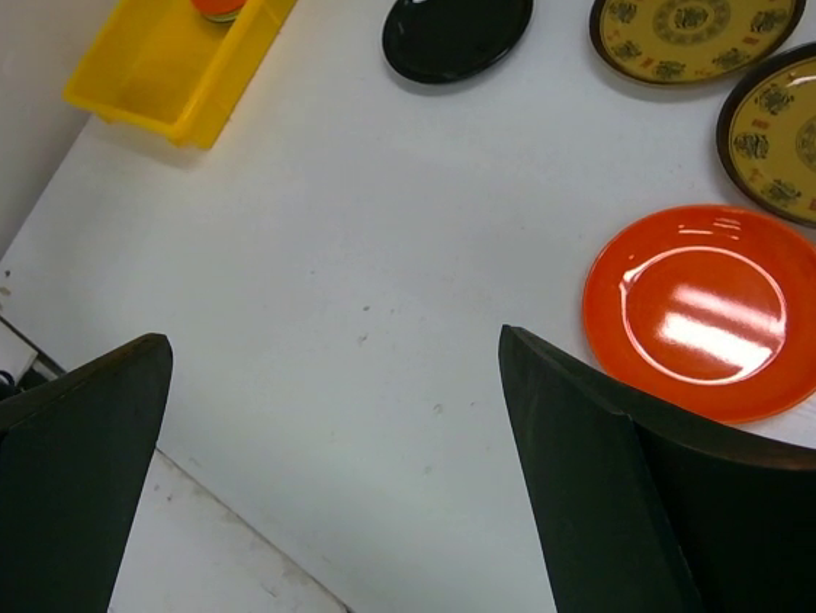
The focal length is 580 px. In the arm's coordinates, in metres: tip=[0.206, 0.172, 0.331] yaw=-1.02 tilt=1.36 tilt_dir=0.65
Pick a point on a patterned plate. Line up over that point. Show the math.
Patterned plate: at (765, 130)
Spot straight below the gripper: (530, 474)
Error right in the image ~ 0.200 m
Error up in the image ~ 0.221 m
Image right, in the arm's axes = (cos(yaw), sin(yaw)) = (cos(-1.02), sin(-1.02)) = (0.523, -0.852)
Image up, in the arm's axes = (-sin(yaw), cos(yaw)) = (0.852, 0.523)
Move = error right * image right + error up * image up = 0.200 * (0.523, -0.852) + 0.221 * (0.852, 0.523) = (0.293, -0.055) m
Goal = tip + move = (0.206, 0.172) + (0.293, -0.055) = (0.499, 0.117) m
Distance to move = sqrt(0.293**2 + (-0.055)**2) = 0.298 m
Lined up already (within 0.02 m)? 0.298 >= 0.02, so no
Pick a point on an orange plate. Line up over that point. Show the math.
Orange plate: at (702, 301)
Spot straight below the gripper: (530, 474)
Error right in the image ~ 0.131 m
Error up in the image ~ 0.102 m
Image right, in the arm's axes = (cos(yaw), sin(yaw)) = (cos(-1.02), sin(-1.02)) = (0.523, -0.852)
Image up, in the arm's axes = (-sin(yaw), cos(yaw)) = (0.852, 0.523)
Move = error right * image right + error up * image up = 0.131 * (0.523, -0.852) + 0.102 * (0.852, 0.523) = (0.155, -0.058) m
Goal = tip + move = (0.206, 0.172) + (0.155, -0.058) = (0.361, 0.114) m
Distance to move = sqrt(0.155**2 + (-0.058)**2) = 0.165 m
Lined up already (within 0.02 m)? 0.165 >= 0.02, so no
